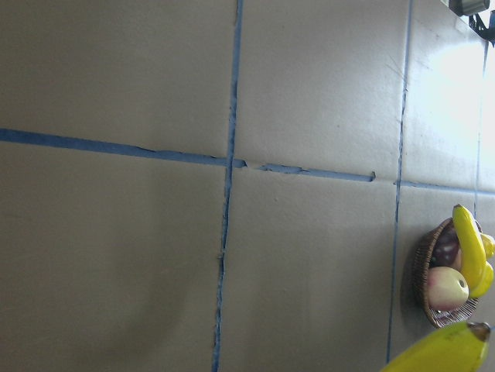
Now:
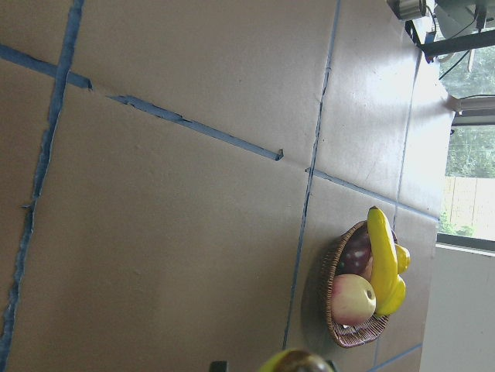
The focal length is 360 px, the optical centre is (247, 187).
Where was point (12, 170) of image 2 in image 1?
[210, 234]
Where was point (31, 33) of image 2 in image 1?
[210, 140]
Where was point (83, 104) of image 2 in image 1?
[242, 179]
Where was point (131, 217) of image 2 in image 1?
[277, 251]
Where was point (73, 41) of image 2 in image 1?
[233, 137]
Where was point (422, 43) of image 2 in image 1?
[487, 27]
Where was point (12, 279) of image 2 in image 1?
[216, 307]
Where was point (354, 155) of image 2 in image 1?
[433, 158]
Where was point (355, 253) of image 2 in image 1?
[444, 248]
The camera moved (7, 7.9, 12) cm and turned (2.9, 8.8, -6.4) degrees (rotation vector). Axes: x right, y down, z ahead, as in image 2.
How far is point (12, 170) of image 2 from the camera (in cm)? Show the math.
In image 1: (210, 234)
Lens distortion: small
With the camera's turn undone = (210, 234) rotated by (-2.9, -8.8, 6.4) degrees = (146, 247)
Disparity in x = 146 − 12 = 134 px
Pixels from centre = 146 − 247 = -101 px
Depth = (focal length × move right − pixels from centre × move ahead) / disparity = (360 × 7 − (-101) × 12) / 134 = (2520 − (-1212)) / 134 = 3732 / 134 = 27.9 cm
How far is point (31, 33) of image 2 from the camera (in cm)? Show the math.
In image 1: (210, 140)
Lens distortion: small
With the camera's turn undone = (210, 140) rotated by (-2.9, -8.8, 6.4) degrees = (158, 150)
Disparity in x = 158 − 31 = 127 px
Pixels from centre = 158 − 247 = -89 px
Depth = (focal length × move right − pixels from centre × move ahead) / disparity = (360 × 7 − (-89) × 12) / 127 = (2520 − (-1068)) / 127 = 3588 / 127 = 28.3 cm
